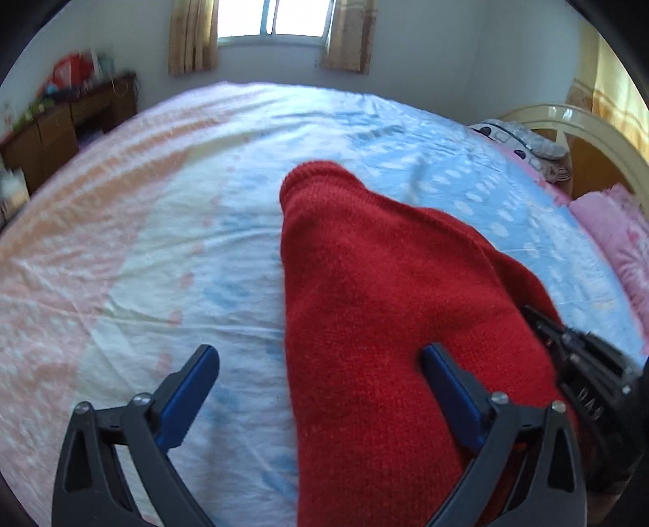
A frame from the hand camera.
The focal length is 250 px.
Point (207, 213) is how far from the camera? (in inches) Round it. 8 inches.
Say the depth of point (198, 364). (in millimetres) 91 millimetres.
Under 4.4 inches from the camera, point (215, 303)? No.
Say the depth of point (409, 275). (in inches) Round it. 5 inches.
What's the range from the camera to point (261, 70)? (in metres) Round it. 1.36 metres.
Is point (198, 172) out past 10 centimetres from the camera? Yes.
